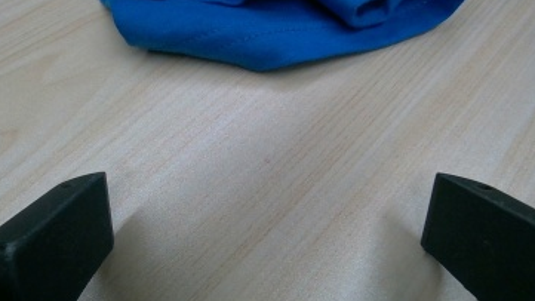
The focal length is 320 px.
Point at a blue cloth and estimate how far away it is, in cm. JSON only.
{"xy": [261, 27], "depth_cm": 12.1}
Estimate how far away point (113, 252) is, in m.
0.096
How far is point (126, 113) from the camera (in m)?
0.118
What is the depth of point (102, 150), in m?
0.111
